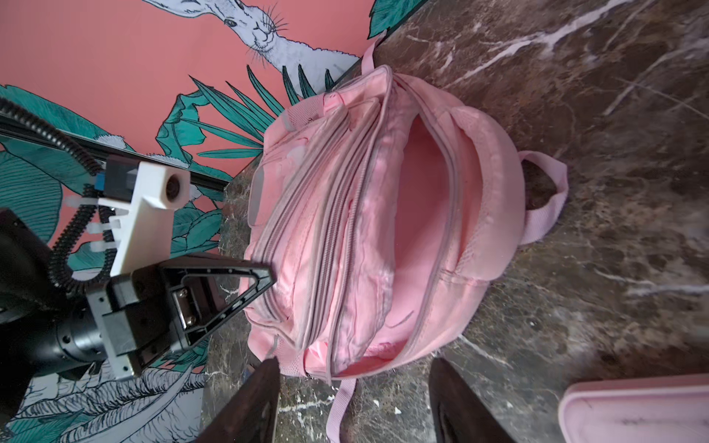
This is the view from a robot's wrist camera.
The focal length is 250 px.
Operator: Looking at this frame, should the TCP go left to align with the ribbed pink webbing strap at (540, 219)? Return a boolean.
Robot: False
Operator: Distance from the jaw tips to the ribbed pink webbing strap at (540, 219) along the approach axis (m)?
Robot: About 0.103 metres.
